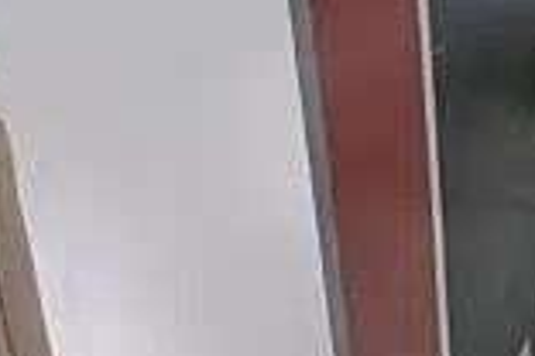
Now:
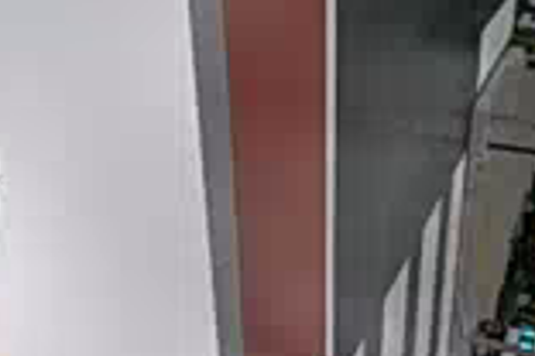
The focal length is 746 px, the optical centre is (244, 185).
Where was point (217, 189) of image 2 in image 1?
[323, 276]
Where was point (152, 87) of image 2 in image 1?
[261, 172]
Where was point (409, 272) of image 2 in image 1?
[531, 355]
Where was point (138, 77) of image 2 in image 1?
[246, 161]
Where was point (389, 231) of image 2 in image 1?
[505, 310]
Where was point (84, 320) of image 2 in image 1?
out of view
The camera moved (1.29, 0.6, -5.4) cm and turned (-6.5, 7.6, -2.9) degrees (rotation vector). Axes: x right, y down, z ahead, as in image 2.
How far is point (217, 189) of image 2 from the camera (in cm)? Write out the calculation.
Same point in image 1: (323, 276)
Lens distortion: small
Corrected for the turn = (323, 276) rotated by (6.5, -7.6, 2.9) degrees = (221, 192)
Shift in x = 221 - 217 = 4 px, too small to triangulate
Depth ~ 232.4 cm
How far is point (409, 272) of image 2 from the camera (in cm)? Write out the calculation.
Same point in image 1: (531, 355)
Lens distortion: small
Corrected for the turn = (531, 355) rotated by (6.5, -7.6, 2.9) degrees = (412, 274)
Shift in x = 412 - 409 = 3 px, too small to triangulate
Depth ~ 526.9 cm
